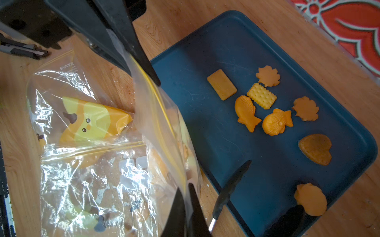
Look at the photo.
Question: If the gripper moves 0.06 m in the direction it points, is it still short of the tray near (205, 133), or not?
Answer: Yes.

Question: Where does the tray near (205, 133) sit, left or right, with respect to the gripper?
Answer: Right.

